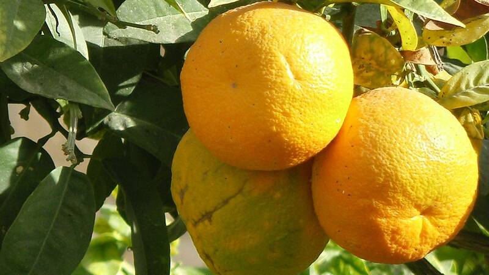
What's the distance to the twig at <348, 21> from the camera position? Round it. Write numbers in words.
Fifty-six centimetres

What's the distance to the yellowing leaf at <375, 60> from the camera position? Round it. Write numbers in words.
Fifty-four centimetres

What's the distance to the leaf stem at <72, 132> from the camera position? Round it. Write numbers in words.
Fifty-eight centimetres

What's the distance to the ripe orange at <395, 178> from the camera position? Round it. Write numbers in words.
Fifty centimetres

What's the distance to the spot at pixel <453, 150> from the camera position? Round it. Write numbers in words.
Fifty-one centimetres

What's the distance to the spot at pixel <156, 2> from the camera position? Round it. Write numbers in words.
Sixty centimetres

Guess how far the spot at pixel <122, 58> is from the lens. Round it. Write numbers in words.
Sixty-one centimetres

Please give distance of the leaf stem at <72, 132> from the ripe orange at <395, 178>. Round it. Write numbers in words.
Seventeen centimetres

